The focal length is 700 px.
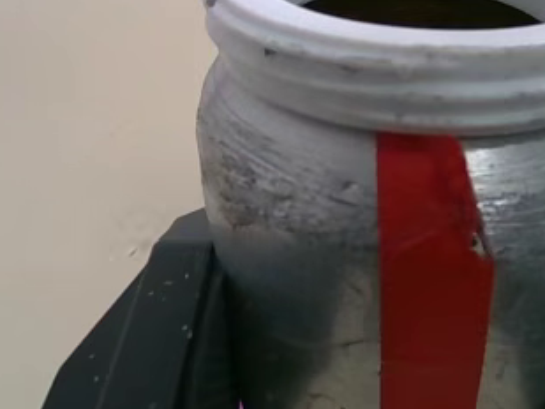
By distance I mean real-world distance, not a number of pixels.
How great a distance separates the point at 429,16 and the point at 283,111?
0.026 m

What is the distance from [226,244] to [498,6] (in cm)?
3.8

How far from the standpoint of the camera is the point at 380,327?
0.200ft

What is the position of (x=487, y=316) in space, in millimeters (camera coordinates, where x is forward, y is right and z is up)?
(59, 19, -10)

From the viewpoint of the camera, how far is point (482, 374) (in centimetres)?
6.3

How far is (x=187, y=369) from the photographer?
0.210 feet

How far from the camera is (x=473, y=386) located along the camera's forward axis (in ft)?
0.210

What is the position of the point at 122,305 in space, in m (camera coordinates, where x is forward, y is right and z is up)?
(0.071, -0.015, -0.010)

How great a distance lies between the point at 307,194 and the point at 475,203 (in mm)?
14

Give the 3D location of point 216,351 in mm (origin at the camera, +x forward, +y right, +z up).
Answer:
(72, -6, -15)

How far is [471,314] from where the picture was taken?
0.059 m

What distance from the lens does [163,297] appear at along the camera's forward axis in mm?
71

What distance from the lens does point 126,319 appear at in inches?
2.74

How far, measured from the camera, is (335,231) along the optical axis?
2.31 inches

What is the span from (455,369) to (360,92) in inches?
1.06

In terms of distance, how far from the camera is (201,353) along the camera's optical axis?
67 mm

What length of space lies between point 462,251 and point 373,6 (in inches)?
1.27
